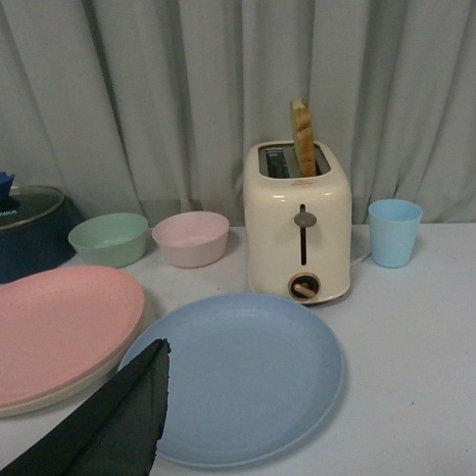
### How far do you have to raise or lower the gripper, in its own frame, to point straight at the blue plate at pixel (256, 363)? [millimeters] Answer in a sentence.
Nudge it 255 mm down.

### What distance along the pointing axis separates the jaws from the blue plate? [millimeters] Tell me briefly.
Roughly 242 mm.

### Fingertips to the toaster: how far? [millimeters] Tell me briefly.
Approximately 348 mm.

